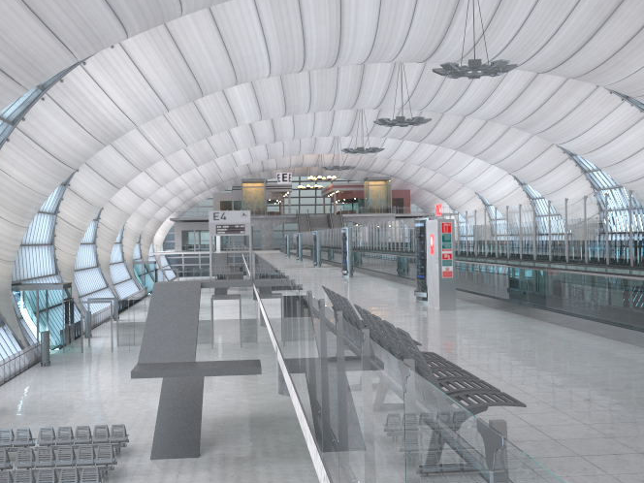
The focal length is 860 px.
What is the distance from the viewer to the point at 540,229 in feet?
63.3

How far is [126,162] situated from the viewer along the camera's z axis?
63.4 metres

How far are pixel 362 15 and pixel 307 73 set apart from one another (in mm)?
17587

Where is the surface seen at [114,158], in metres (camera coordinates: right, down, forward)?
(-15.04, -6.03, 62.30)

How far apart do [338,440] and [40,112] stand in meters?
40.8

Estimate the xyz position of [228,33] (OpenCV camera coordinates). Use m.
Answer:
(-4.70, -10.45, 43.03)

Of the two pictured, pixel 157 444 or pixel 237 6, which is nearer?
pixel 157 444

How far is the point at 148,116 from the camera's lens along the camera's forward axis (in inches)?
1889

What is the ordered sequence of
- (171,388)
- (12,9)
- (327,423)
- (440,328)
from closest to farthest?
(327,423) < (440,328) < (12,9) < (171,388)

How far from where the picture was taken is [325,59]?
48.2m

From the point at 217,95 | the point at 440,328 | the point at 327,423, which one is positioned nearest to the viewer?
the point at 327,423

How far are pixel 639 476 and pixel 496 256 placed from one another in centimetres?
1756

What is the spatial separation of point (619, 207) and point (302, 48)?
32666mm

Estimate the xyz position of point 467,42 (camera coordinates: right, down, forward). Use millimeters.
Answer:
(8061, -11011, 47386)

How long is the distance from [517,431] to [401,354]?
45.1 inches

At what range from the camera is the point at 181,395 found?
95.7 feet

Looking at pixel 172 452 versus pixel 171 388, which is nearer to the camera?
pixel 172 452

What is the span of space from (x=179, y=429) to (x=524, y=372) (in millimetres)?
19701

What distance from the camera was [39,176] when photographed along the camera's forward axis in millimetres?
45410

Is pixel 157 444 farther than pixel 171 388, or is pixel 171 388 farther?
pixel 171 388

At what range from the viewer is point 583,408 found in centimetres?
726

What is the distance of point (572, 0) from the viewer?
143ft

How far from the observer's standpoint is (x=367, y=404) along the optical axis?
3664 millimetres
